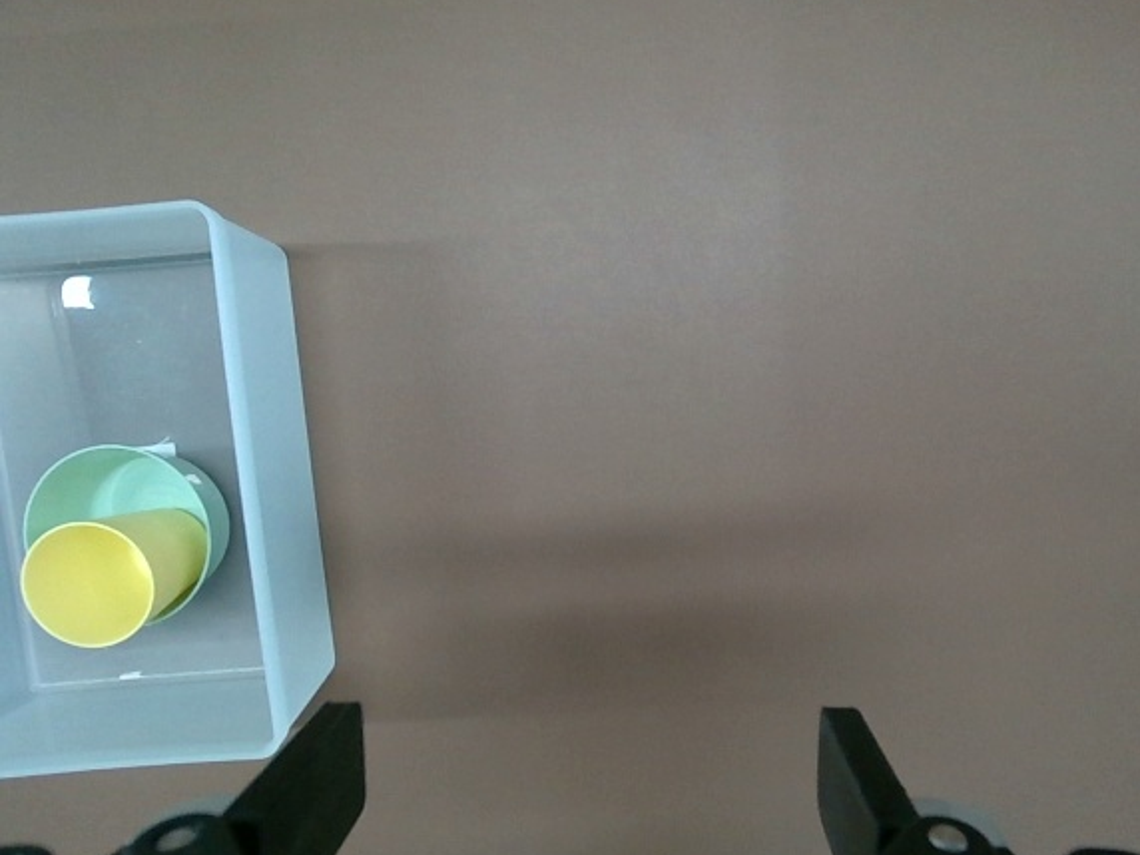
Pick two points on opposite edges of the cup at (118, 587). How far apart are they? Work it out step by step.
True size ≈ 7.0 cm
Edges: (106, 518), (128, 638)
Size in the image = sqrt((128 - 106)^2 + (638 - 518)^2) = 122 px
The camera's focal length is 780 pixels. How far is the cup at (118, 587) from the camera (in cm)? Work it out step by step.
Depth = focal length * true size / size in the image = 780 * 7.0 / 122 = 44.8 cm
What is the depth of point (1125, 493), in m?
0.533
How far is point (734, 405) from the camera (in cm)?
53.0
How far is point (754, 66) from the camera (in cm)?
49.8
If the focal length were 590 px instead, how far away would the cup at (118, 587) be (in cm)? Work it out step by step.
Depth = focal length * true size / size in the image = 590 * 7.0 / 122 = 33.9 cm
